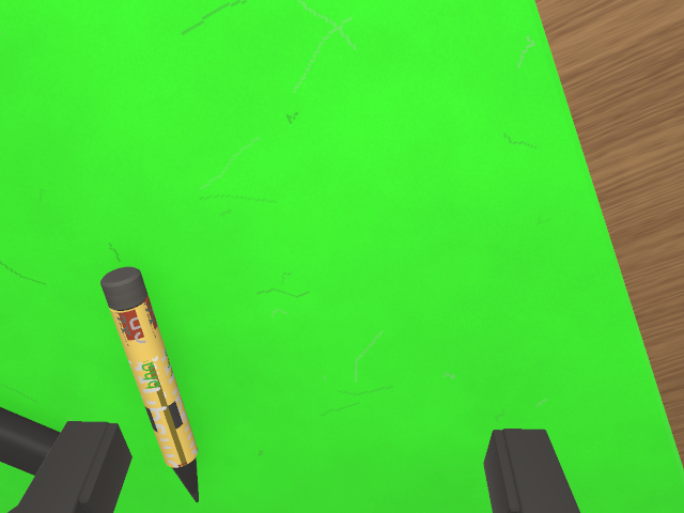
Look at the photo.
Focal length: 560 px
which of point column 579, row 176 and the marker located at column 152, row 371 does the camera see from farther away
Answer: The marker located at column 152, row 371.
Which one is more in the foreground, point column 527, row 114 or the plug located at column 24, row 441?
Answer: Point column 527, row 114.
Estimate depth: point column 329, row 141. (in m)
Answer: 0.17 meters.
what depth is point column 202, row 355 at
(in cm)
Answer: 21 centimeters.
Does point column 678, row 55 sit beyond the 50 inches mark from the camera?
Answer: No.
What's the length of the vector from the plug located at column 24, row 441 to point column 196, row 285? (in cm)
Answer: 10 centimeters.
